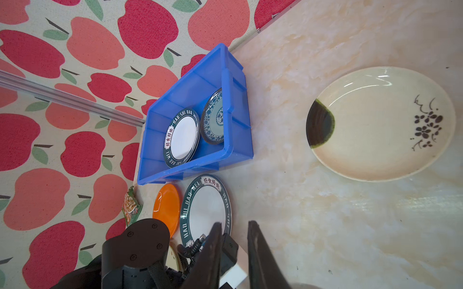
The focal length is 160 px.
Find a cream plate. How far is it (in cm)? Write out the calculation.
Pixel: (380, 128)
Endpoints: (380, 67), (380, 181)
Span in the image = 181 - 67 = 114 px
Actual span ~ 14.5 cm
Distance from the camera = focal length * actual span / span in the image = 160 * 14.5 / 114 = 20.4 cm
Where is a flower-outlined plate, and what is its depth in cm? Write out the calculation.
Pixel: (211, 127)
Endpoints: (211, 96), (212, 144)
Span in the image = sqrt((212 - 211)**2 + (144 - 96)**2) = 48 px
Actual span ~ 13.4 cm
Distance from the camera = focal length * actual span / span in the image = 160 * 13.4 / 48 = 44.7 cm
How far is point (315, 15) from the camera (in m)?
0.33
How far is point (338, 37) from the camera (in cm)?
28.9
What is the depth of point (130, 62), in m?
0.55
